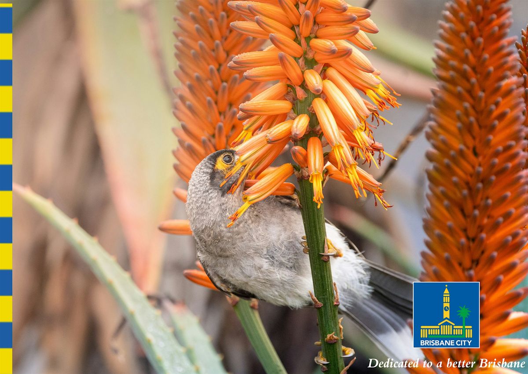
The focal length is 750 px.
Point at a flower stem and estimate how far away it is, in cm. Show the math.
Pixel: (317, 259)
Opposite edges: (306, 63), (334, 373)
Apparent size = sqrt((334 - 306)^2 + (373 - 63)^2) = 311 px
True size: about 18.9 cm
Depth = focal length * true size / apparent size = 750 * 18.9 / 311 = 45.6 cm
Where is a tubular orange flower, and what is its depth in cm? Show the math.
Pixel: (316, 168)
Opposite edges: (313, 136), (319, 207)
Apparent size = sqrt((319 - 313)^2 + (207 - 136)^2) = 71 px
True size: about 4.1 cm
Depth = focal length * true size / apparent size = 750 * 4.1 / 71 = 43.3 cm
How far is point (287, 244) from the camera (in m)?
0.57
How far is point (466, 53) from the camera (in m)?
0.40
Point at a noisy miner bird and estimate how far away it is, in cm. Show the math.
Pixel: (285, 261)
Opposite edges: (187, 197), (418, 353)
Apparent size = sqrt((418 - 187)^2 + (353 - 197)^2) = 279 px
True size: about 21.4 cm
Depth = focal length * true size / apparent size = 750 * 21.4 / 279 = 57.5 cm
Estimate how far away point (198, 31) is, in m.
0.53
